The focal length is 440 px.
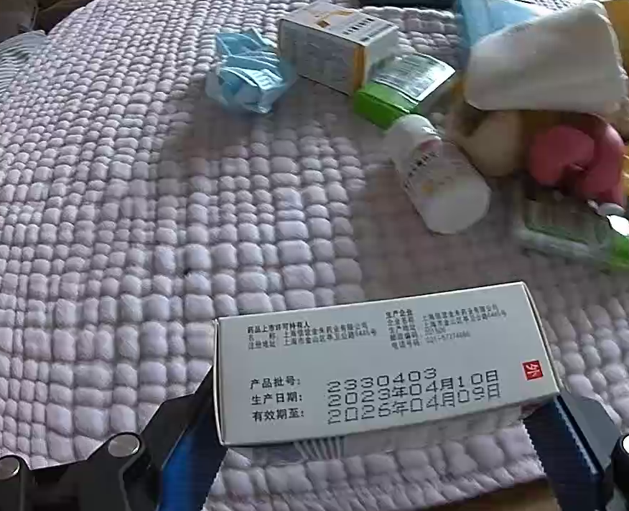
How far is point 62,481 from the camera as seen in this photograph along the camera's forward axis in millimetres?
70

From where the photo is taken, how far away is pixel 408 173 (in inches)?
7.09

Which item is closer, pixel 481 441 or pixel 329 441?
pixel 329 441

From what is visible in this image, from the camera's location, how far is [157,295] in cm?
16.9

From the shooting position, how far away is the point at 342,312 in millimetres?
94

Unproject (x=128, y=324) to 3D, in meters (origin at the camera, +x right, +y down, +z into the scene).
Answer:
(-0.074, 0.027, 0.162)

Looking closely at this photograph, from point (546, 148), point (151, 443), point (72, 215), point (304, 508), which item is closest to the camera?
point (151, 443)

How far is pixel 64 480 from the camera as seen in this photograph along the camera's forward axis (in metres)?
0.071

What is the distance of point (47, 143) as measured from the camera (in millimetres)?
223

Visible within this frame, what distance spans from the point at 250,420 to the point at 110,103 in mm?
231

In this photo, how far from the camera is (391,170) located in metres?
0.206

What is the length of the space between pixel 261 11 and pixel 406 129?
7.55 inches

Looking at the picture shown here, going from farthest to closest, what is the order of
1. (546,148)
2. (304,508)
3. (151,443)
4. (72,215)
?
(72,215)
(546,148)
(304,508)
(151,443)

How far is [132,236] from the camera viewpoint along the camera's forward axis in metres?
0.185

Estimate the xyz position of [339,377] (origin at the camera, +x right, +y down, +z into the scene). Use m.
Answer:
(0.005, 0.024, 0.086)

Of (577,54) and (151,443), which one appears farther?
(577,54)

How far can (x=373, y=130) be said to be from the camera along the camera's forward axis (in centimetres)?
22.3

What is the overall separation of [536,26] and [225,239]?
0.163 meters

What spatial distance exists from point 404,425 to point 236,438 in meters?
0.033

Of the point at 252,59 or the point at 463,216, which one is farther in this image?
the point at 252,59

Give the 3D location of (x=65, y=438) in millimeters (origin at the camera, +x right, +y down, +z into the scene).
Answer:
(-95, 67, 136)

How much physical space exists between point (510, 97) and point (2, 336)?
237 millimetres

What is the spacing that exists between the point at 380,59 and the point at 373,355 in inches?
7.46
